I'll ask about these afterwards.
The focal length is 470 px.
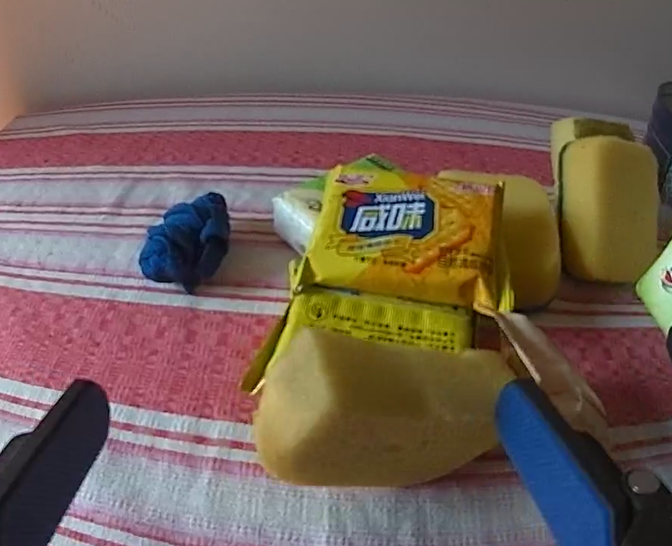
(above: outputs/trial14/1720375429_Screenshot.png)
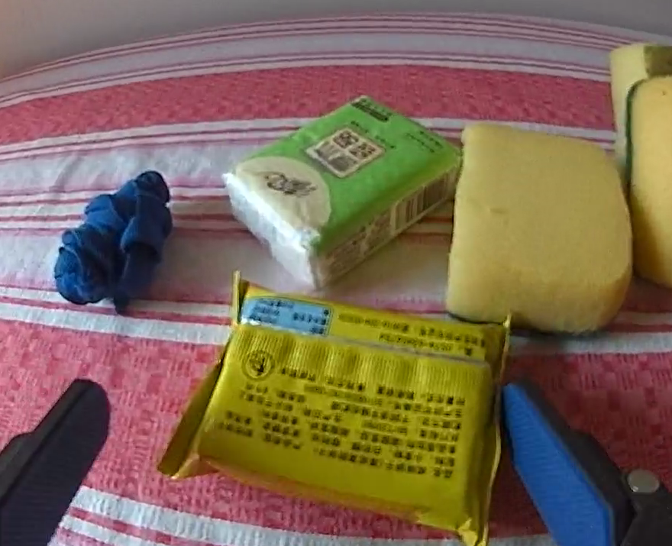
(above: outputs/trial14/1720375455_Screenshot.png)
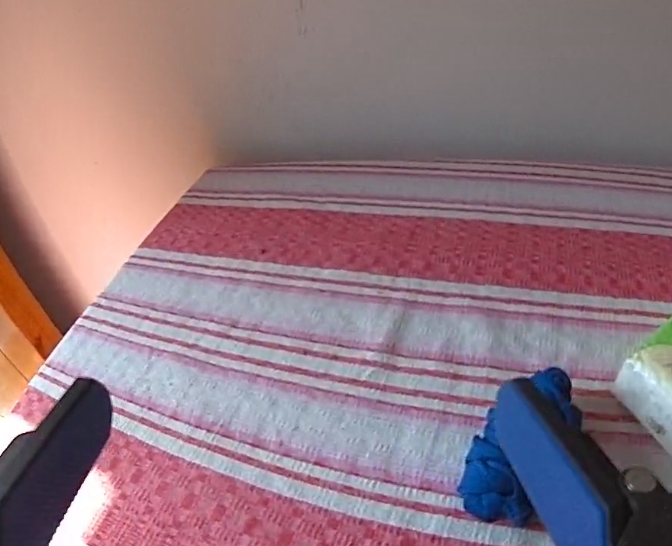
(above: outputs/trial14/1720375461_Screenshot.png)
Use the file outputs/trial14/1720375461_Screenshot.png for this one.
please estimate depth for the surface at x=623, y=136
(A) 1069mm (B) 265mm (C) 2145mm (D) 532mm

(B) 265mm

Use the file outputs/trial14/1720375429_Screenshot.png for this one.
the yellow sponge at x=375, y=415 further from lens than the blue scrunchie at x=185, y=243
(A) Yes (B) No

(B) No

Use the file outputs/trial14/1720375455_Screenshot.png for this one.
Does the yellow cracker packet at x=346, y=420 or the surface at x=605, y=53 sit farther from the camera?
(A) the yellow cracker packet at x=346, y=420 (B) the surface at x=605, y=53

(B) the surface at x=605, y=53

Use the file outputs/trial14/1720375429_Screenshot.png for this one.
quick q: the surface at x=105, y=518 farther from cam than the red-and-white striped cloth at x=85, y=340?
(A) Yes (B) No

(B) No

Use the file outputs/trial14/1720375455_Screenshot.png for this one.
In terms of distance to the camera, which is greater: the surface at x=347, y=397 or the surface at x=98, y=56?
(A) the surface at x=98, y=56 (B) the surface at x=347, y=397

(A) the surface at x=98, y=56

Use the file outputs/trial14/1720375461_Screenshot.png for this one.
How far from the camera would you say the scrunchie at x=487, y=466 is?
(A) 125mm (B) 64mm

(A) 125mm

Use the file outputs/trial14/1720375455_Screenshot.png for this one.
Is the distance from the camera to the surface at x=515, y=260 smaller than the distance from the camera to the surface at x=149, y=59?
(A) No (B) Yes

(B) Yes

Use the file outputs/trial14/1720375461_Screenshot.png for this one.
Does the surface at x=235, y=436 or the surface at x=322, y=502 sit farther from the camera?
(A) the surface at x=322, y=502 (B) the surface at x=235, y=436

(B) the surface at x=235, y=436

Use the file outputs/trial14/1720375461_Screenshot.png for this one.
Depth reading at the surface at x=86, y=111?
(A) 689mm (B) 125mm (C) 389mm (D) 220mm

(C) 389mm

